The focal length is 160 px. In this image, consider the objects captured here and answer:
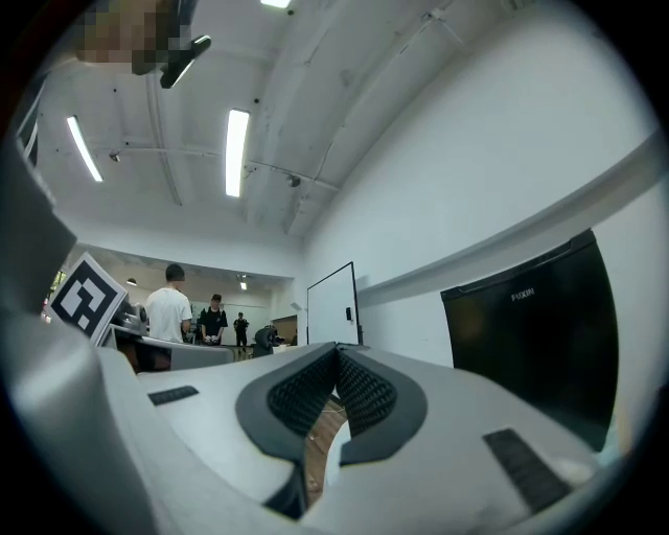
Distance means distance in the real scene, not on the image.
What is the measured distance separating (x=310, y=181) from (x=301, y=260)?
1.736m

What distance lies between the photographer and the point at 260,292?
19.902 feet

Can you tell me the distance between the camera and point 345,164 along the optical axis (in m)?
1.853

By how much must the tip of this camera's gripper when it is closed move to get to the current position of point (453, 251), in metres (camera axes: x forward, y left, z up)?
(0.679, -0.684, 0.137)

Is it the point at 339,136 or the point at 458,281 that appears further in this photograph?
the point at 339,136

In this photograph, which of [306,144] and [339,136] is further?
[306,144]

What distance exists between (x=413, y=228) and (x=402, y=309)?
65.3cm

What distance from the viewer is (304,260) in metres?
3.228

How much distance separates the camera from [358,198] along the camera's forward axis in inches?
68.97

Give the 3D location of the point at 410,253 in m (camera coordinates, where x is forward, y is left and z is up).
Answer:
(1.063, -0.533, 0.089)

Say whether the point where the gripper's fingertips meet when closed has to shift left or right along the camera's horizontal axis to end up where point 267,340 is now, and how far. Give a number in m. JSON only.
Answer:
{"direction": "left", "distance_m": 0.507}

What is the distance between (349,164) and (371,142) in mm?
401

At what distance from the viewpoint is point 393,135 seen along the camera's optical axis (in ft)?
4.227

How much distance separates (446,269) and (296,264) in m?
2.787

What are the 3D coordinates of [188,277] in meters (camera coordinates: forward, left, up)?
(4.855, 5.728, -0.454)

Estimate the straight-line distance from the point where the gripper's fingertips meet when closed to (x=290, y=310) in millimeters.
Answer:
4208

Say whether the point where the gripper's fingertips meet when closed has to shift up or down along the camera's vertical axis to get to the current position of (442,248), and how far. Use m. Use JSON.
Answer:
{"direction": "up", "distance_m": 0.160}

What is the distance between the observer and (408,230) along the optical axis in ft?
3.602

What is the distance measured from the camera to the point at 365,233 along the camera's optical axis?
5.107ft

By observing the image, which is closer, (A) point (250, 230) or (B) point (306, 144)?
(B) point (306, 144)

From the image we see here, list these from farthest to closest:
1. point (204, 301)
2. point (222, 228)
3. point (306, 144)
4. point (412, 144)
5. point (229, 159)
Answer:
point (204, 301) → point (222, 228) → point (306, 144) → point (229, 159) → point (412, 144)

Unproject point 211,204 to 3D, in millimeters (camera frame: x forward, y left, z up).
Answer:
(2628, 2530, 1260)

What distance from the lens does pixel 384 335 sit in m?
1.349

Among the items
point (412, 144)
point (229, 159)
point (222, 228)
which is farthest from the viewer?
point (222, 228)

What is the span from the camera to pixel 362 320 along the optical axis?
1.645 metres

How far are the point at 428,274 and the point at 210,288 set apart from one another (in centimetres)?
695.6

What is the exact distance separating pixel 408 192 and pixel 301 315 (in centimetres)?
272.7
